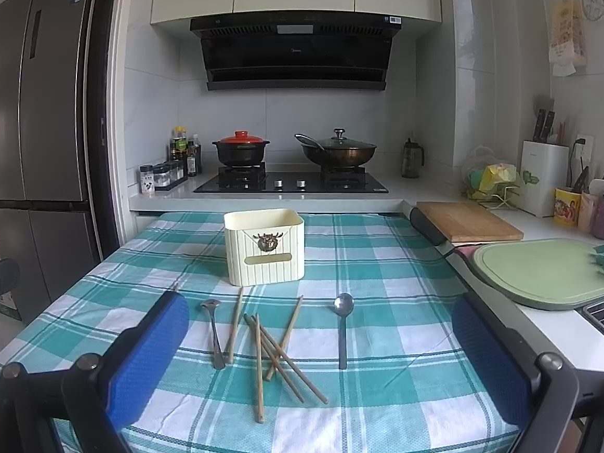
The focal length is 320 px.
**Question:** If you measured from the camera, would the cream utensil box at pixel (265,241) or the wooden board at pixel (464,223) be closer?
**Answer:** the cream utensil box

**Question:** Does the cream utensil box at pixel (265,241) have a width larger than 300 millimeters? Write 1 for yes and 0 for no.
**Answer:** 0

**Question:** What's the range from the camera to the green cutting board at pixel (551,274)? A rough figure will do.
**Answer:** 488 millimeters

